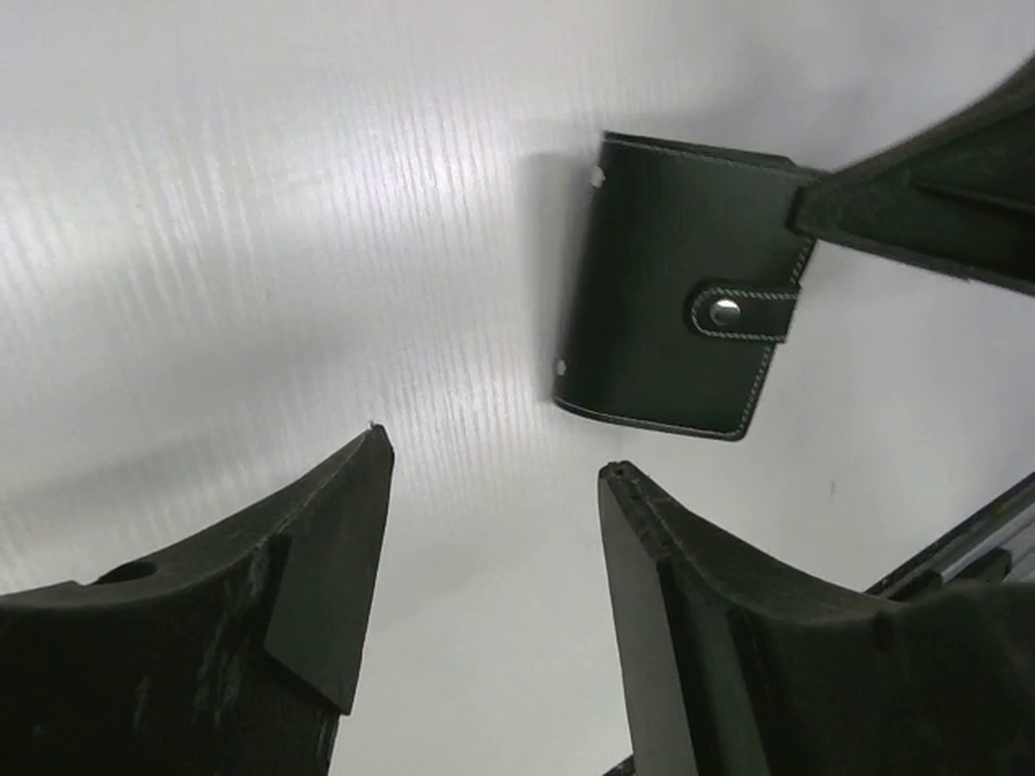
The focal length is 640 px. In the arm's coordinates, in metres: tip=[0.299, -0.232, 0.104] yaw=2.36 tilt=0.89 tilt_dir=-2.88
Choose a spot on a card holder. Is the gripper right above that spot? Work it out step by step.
Card holder: at (696, 262)
Where the gripper would land: (371, 420)
Error right in the picture: about 0.103 m
Error up in the picture: about 0.055 m
Picture right, in the arm's axes = (cos(yaw), sin(yaw)) = (cos(2.36), sin(2.36)) = (-0.710, 0.704)
Picture up, in the arm's axes = (-sin(yaw), cos(yaw)) = (-0.704, -0.710)
Move = error right * picture right + error up * picture up = 0.103 * (-0.710, 0.704) + 0.055 * (-0.704, -0.710) = (-0.112, 0.033) m
Target = tip + move = (0.299, -0.232) + (-0.112, 0.033) = (0.187, -0.199) m
Distance to move = sqrt((-0.112)^2 + 0.033^2) = 0.117 m
Lined up (within 0.02 m)? 0.117 >= 0.02, so no
